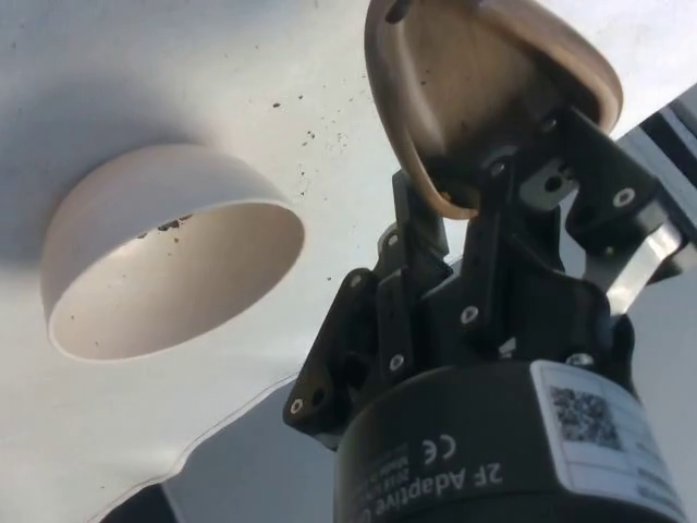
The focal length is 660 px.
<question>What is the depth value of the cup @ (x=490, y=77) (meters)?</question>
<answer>roughly 0.196 m</answer>
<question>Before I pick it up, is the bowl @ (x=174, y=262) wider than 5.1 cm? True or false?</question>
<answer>true</answer>
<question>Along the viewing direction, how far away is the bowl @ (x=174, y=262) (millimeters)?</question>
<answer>roughly 349 mm</answer>
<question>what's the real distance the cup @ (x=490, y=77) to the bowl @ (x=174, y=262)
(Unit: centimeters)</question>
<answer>roughly 21.0 cm</answer>
